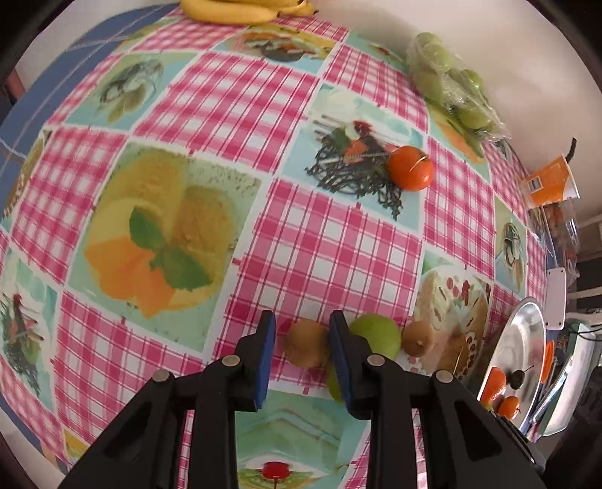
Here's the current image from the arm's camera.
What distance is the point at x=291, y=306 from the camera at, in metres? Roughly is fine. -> Roughly 0.13 metres.
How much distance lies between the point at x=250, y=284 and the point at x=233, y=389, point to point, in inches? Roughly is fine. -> 3 inches
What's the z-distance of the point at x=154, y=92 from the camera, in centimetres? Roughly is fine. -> Approximately 13 centimetres.
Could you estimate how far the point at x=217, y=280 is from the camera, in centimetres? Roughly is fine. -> About 13 centimetres.
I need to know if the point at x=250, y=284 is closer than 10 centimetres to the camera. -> Nope.
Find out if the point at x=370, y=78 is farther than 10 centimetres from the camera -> Yep.
